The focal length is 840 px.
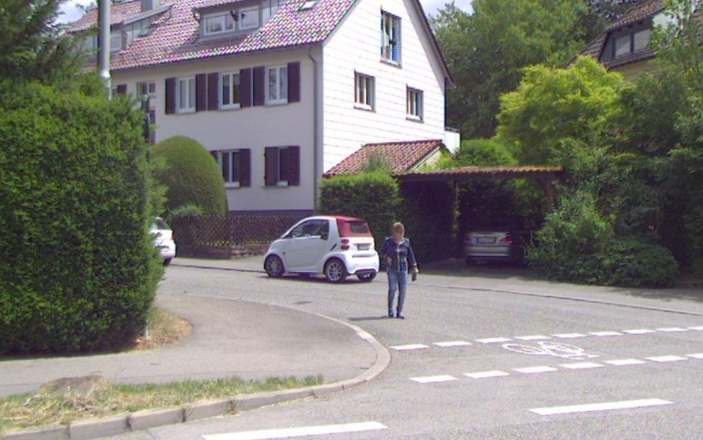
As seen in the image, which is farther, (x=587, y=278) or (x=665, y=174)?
(x=665, y=174)

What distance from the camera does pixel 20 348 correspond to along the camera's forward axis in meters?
9.70

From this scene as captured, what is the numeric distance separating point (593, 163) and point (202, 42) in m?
15.5

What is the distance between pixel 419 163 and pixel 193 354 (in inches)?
761

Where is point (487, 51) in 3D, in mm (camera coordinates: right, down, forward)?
(9232, -11052, 58102)

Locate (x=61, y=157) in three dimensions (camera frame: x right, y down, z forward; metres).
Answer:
(-3.45, -0.72, 9.82)

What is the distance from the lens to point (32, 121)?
9.81 m

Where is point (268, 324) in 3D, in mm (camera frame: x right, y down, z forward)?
(-1210, 1454, 12110)

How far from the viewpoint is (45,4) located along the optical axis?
411 inches

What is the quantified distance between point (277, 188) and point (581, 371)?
21.7m

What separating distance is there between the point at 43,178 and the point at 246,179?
21262 mm

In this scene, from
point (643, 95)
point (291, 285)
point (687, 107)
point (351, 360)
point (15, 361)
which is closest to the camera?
point (15, 361)

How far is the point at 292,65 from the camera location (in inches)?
1179

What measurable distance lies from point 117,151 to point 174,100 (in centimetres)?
2351

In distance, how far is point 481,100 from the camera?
166ft

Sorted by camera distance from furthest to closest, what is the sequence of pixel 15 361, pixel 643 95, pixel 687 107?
1. pixel 643 95
2. pixel 687 107
3. pixel 15 361

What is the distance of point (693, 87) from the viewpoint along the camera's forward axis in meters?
22.1

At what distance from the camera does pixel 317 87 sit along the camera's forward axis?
29.4 meters

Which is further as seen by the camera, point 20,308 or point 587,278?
point 587,278

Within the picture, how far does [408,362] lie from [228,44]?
2330cm

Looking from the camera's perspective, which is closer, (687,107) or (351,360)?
(351,360)

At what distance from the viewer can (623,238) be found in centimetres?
2037

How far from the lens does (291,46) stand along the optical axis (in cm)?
2996
